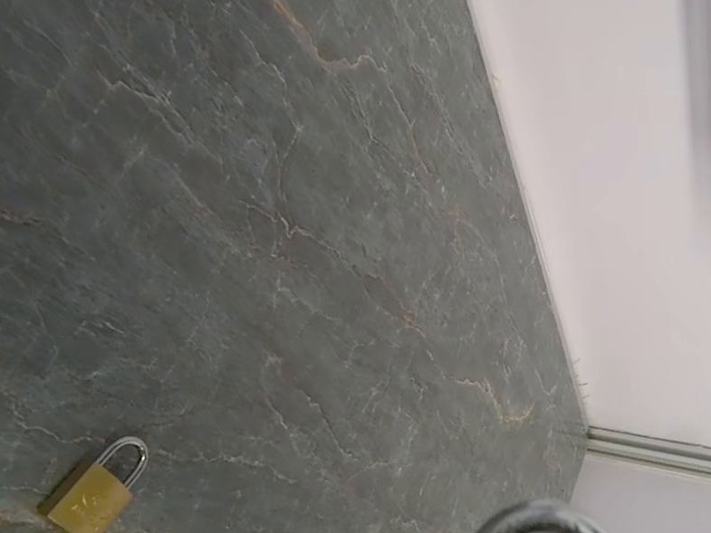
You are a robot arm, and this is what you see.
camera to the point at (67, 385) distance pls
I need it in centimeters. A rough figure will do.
28
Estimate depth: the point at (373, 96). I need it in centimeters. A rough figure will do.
42
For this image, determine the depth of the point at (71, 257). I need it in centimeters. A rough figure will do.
28
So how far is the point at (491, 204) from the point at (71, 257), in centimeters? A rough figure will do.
35
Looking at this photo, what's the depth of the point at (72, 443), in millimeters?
284
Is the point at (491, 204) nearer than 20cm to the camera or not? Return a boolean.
False
